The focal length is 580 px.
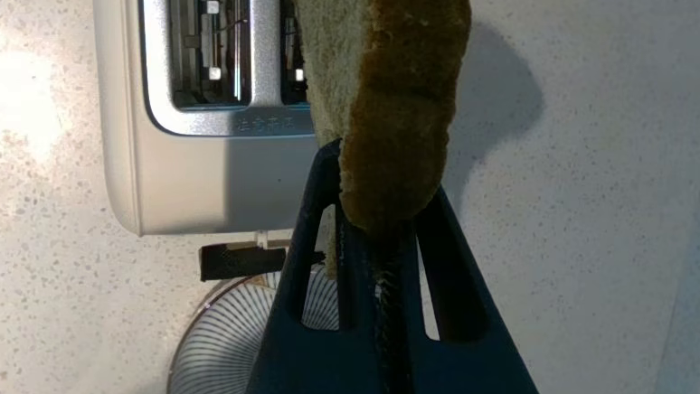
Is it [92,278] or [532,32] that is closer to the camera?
[92,278]

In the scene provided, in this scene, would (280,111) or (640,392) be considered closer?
(280,111)

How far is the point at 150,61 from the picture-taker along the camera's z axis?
0.697 ft

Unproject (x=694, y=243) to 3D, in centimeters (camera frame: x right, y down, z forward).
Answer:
(31.2, 4.2, 54.7)

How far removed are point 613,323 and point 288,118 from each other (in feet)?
1.416

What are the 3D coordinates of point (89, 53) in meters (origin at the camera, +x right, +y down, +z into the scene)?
(-0.162, -0.089, 0.349)

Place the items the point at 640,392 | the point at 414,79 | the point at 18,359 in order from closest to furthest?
the point at 414,79
the point at 18,359
the point at 640,392

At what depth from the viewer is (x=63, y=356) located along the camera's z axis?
38.7 cm

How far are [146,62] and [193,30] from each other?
22mm

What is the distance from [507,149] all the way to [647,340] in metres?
0.250

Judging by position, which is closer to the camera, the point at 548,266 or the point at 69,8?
the point at 69,8

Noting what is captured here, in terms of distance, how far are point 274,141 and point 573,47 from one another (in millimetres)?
324

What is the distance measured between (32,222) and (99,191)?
4.6cm

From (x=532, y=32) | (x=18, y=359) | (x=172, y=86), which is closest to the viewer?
(x=172, y=86)

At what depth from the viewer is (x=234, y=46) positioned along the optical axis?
8.76 inches

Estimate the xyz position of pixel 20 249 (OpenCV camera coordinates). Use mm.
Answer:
(-213, 34, 362)

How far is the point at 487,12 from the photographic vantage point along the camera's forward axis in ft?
1.421

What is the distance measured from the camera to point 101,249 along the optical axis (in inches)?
14.87

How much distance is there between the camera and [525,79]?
1.496ft

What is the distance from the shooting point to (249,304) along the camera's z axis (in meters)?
0.411

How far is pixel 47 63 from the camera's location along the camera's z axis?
13.46 inches

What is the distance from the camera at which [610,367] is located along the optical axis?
554mm

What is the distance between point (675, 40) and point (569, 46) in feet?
0.341
